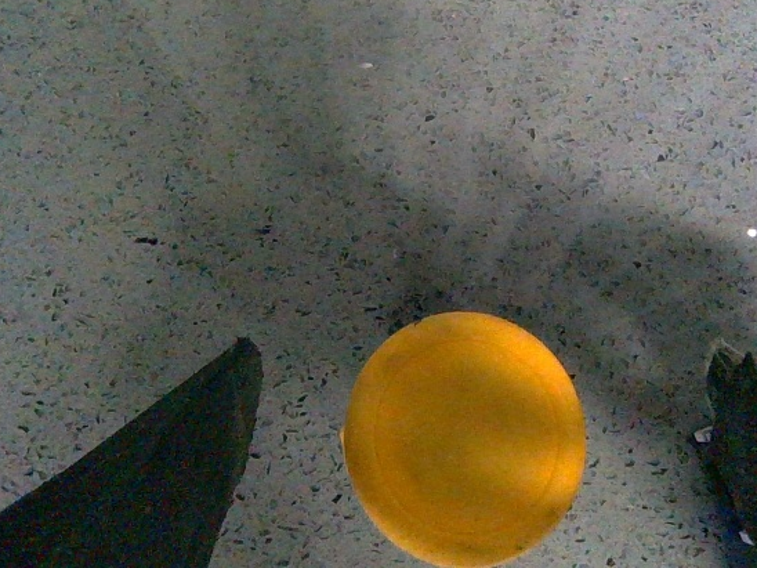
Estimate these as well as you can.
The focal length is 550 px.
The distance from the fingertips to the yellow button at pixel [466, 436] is 2.2 centimeters.
